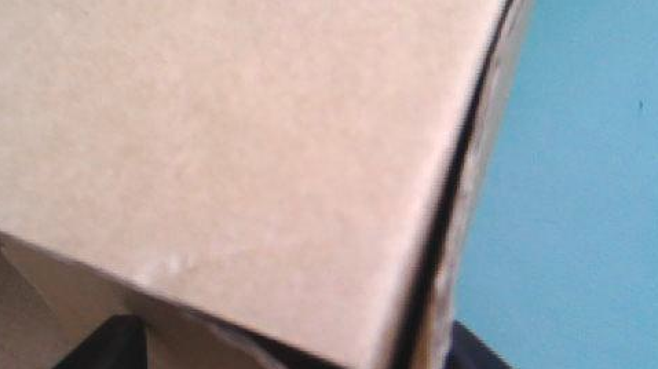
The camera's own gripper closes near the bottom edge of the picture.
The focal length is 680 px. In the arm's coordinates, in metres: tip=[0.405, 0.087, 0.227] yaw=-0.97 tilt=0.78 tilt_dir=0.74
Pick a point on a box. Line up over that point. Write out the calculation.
Box: pixel (212, 108)
Where the gripper would land: (284, 365)
Error right in the image ≈ -0.006 m
Error up in the image ≈ 0.031 m
Image right, in the arm's axes = (cos(yaw), sin(yaw)) = (cos(-0.97), sin(-0.97)) = (0.565, -0.825)
Image up, in the arm's axes = (-sin(yaw), cos(yaw)) = (0.825, 0.565)
Move = error right × image right + error up × image up = -0.006 × (0.565, -0.825) + 0.031 × (0.825, 0.565) = (0.022, 0.022) m
Target = tip + move = (0.405, 0.087) + (0.022, 0.022) = (0.427, 0.109) m
Length of the move = √(0.022² + 0.022²) = 0.031 m
Already lined up (within 0.02 m)? 0.031 ≥ 0.02, so no
